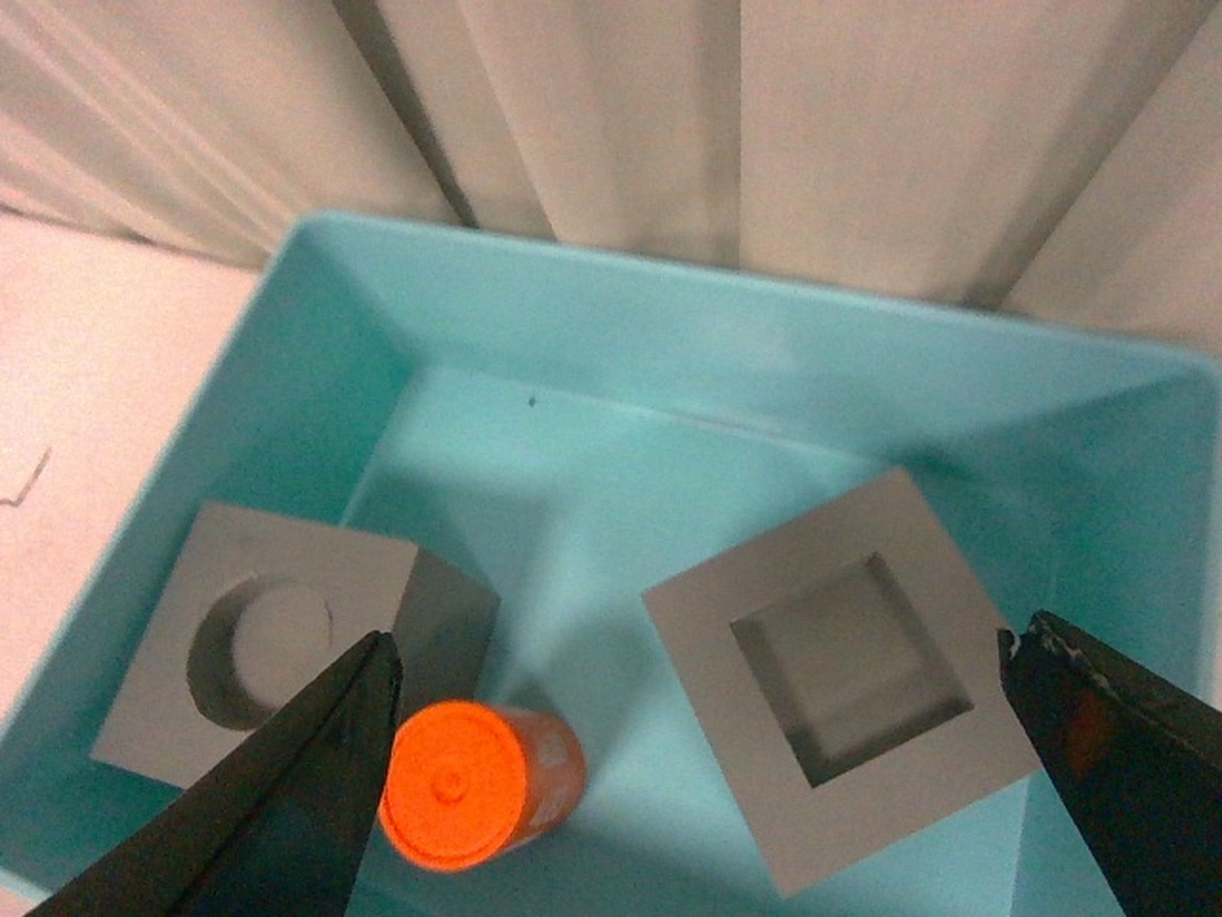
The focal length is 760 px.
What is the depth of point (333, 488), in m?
0.34
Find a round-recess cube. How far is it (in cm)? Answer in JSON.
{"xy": [268, 648], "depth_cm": 26.3}
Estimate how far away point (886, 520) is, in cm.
22.8
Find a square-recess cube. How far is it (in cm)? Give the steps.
Pixel: (850, 667)
Endpoints: (781, 525), (925, 827)
Span in pixels = √((925 − 781)² + (827 − 525)²) = 335 px
Actual span ≈ 8.9 cm
Depth = focal length × actual span ÷ span in pixels = 760 × 8.9 ÷ 335 = 20.2 cm
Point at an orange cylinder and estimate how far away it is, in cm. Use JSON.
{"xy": [461, 784], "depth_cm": 21.5}
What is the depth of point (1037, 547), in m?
0.29
